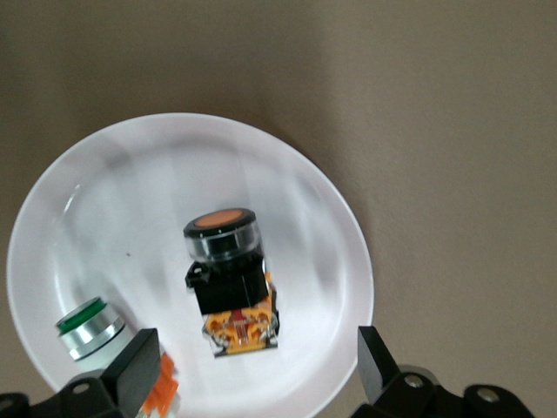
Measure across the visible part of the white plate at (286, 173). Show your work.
True size ≈ 18.0 cm
Opposite edges: (8, 265), (371, 265)
Apparent size = 371 - 8 = 363 px
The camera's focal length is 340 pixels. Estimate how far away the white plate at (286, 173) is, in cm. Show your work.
Distance = focal length · true size / apparent size = 340 · 18.0 / 363 = 16.9 cm
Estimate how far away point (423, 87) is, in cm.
16.5
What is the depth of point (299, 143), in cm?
17.2
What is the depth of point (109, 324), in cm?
16.9
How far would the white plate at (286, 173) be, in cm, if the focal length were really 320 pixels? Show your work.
Distance = focal length · true size / apparent size = 320 · 18.0 / 363 = 15.9 cm
